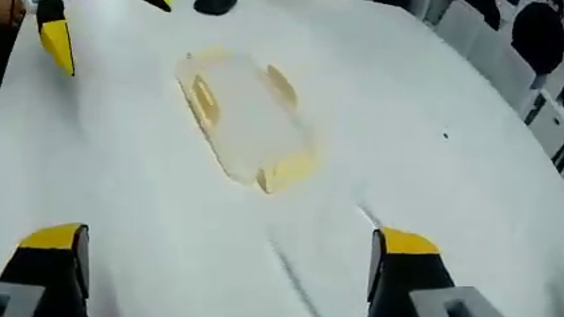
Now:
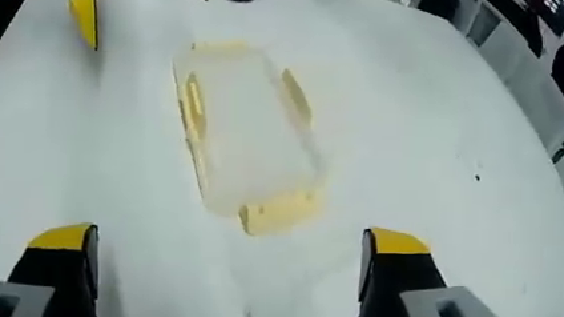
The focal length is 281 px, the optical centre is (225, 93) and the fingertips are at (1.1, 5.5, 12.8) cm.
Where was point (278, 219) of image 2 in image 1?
[288, 177]
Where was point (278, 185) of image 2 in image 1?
[281, 153]
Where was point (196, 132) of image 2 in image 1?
[209, 120]
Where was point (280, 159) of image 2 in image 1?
[278, 134]
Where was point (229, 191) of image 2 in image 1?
[245, 162]
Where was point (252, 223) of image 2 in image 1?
[269, 182]
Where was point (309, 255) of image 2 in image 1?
[317, 202]
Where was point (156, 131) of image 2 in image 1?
[174, 125]
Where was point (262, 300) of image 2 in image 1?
[287, 241]
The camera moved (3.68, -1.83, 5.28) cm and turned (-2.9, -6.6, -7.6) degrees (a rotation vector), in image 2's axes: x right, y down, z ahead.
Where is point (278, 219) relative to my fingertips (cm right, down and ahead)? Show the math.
In image 1: (288, 177)
Lens distortion: too large to triangulate
Depth by eye ≈ 18.7 cm
Right of the camera ≈ 3.9 cm
Down from the camera ≈ 9.1 cm
From the fingertips = (right, down, depth) - fingertips = (3.9, 9.1, 18.7) - (1.1, 5.5, 12.8) = (2.8, 3.6, 5.9) cm
Between the fingers? no
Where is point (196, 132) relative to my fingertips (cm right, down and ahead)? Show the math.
In image 1: (209, 120)
Lens distortion: small
Corrected for the turn = (209, 120) rotated by (2.9, 6.6, 7.6) degrees = (239, 106)
Disparity in x = 239 - 196 = 43 px
Pixels from centre = 239 - 225 = 14 px
Depth = (focal length × move right - pixels from centre × move ahead) / disparity = (281 × 3.68 - 14 × 5.28) / 43 = (1034.08 - 73.92) / 43 = 960.16 / 43 = 22.3 cm
Right of the camera = (x - centre x) × depth / focal length = (196 - 225) × 22.3 / 281 = -2.3 cm
Down from the camera = (y - centre y) × depth / focal length = (132 - 93) × 22.3 / 281 = 3.1 cm
From the fingertips = (right, down, depth) - fingertips = (-2.3, 3.1, 22.3) - (1.1, 5.5, 12.8) = (-3.4, -2.4, 9.5) cm
Between the fingers? no
